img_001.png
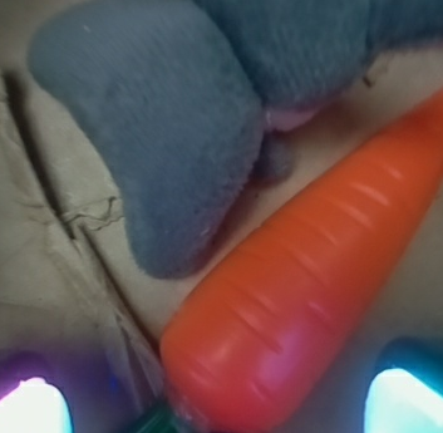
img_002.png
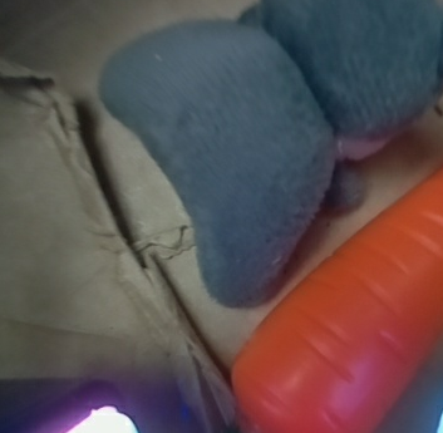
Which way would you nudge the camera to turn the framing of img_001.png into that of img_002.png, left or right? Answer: left
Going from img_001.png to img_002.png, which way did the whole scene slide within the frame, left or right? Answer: right
